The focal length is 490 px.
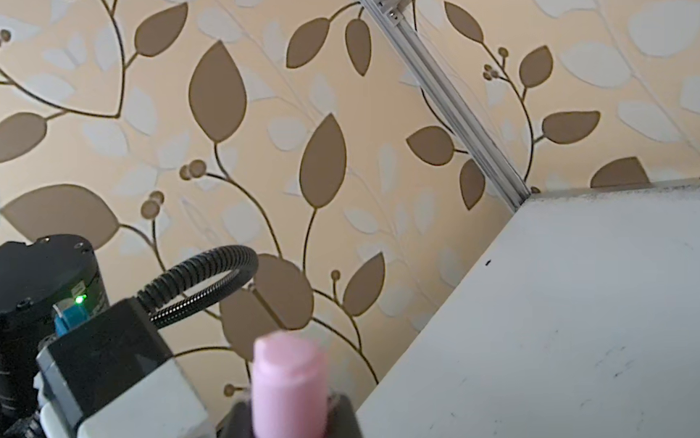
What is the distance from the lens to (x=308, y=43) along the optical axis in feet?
2.688

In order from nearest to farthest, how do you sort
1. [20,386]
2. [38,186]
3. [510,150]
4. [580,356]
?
1. [20,386]
2. [580,356]
3. [38,186]
4. [510,150]

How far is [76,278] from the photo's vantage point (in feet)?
0.661

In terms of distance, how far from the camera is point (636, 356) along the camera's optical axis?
531 mm

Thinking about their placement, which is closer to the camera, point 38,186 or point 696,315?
point 696,315

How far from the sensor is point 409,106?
900 millimetres

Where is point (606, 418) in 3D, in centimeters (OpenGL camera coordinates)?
(22.5, -16.3, -50.1)

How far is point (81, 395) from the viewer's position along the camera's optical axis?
0.423 feet

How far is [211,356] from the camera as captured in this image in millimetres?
746

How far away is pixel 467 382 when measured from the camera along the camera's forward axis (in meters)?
0.652

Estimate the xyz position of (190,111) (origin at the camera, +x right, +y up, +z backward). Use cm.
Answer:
(-25.6, 16.2, -73.3)

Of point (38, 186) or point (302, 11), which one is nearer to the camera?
point (38, 186)

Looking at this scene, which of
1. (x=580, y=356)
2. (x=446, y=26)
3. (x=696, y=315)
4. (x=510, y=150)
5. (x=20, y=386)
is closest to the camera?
(x=20, y=386)

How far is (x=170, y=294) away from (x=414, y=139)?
0.759m

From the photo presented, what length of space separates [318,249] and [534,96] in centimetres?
40.8

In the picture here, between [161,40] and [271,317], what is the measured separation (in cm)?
44.9

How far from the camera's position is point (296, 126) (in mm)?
808

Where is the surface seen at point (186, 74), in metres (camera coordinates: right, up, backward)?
(-0.264, 0.218, -0.732)

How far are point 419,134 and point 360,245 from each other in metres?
0.223

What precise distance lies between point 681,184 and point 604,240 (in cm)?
12.2

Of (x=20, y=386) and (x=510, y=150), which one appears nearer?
(x=20, y=386)

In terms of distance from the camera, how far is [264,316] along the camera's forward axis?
0.780m

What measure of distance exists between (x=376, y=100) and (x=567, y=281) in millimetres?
402
